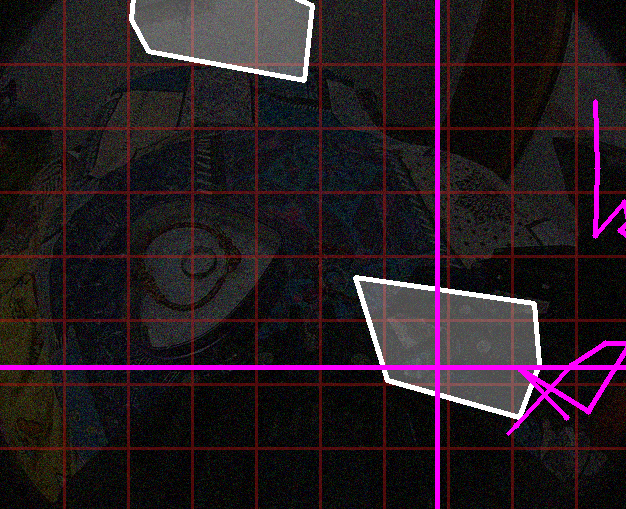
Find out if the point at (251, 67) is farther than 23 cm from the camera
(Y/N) Y.
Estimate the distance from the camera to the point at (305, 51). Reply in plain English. Seen from the camera, the point at (305, 51) lies at a depth of 103 cm.
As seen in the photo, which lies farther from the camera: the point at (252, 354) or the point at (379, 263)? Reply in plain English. Of the point at (252, 354) and the point at (379, 263), the one farther from the camera is the point at (379, 263).
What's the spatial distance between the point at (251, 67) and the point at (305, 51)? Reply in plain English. The real-world distance between the point at (251, 67) and the point at (305, 51) is approximately 80 cm.
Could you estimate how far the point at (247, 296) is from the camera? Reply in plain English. The depth at the point at (247, 296) is 11 cm.
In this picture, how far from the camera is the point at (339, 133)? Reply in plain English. Along the camera's viewing axis, the point at (339, 133) is 48 cm out.
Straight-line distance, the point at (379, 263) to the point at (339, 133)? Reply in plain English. The point at (379, 263) and the point at (339, 133) sit about 40 cm from each other.
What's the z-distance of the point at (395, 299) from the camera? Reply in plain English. The point at (395, 299) is at a depth of 14 cm.
